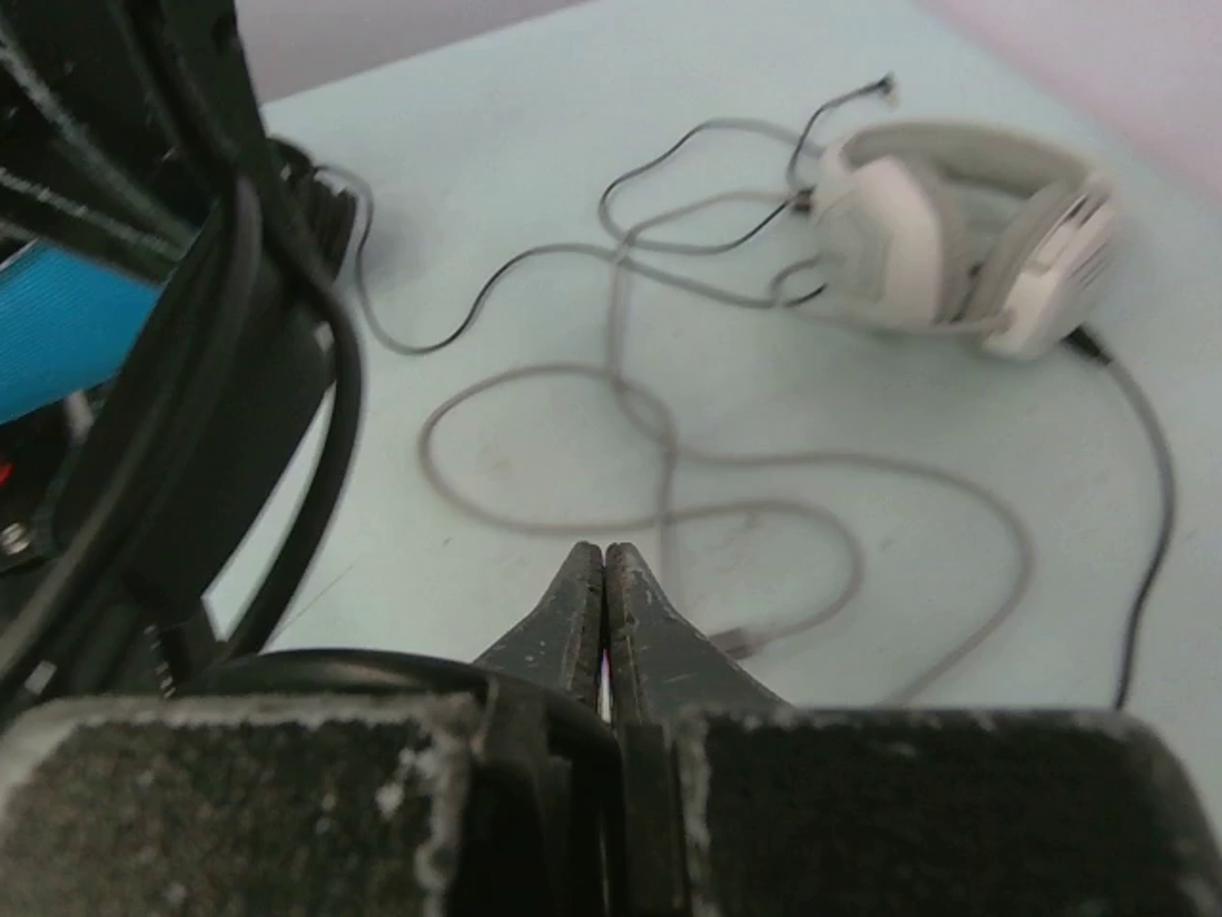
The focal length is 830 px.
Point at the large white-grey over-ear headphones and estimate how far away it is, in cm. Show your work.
Position in the image: (905, 277)
Opposite edges: (813, 201), (1106, 263)
Span in pixels = √((1106 − 813)² + (263 − 201)²) = 299 px
Actual span ≈ 16.2 cm
Distance from the camera = focal length × actual span / span in pixels = 830 × 16.2 / 299 = 45.0 cm
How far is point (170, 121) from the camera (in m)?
0.16
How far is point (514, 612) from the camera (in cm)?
41.6
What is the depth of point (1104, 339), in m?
0.51
